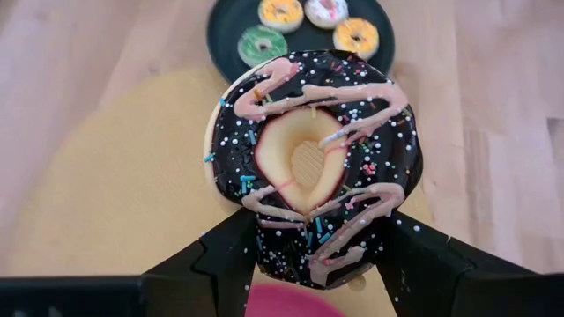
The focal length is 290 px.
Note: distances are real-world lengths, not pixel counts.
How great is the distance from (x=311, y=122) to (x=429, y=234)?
0.156 ft

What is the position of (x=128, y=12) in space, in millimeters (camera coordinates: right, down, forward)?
(-178, -170, 322)

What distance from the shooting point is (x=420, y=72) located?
31.5 centimetres

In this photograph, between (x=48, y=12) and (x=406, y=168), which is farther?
(x=48, y=12)

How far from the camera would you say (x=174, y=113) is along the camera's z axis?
0.284 metres

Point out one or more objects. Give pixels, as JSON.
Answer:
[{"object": "chocolate-iced donut", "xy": [318, 163]}]

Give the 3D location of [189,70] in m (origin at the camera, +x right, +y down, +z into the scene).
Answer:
(-0.100, -0.096, 0.301)

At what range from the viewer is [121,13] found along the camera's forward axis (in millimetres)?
322

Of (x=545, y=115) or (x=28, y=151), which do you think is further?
(x=545, y=115)

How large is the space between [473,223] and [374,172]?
238 millimetres

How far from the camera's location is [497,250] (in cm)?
25.6

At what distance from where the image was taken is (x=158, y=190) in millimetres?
259

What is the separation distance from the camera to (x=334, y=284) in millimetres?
91

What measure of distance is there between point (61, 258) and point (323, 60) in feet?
0.885

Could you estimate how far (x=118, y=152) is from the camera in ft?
0.881

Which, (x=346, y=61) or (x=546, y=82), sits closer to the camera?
(x=346, y=61)

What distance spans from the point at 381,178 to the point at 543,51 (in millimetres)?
394

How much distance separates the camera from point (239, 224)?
86 mm
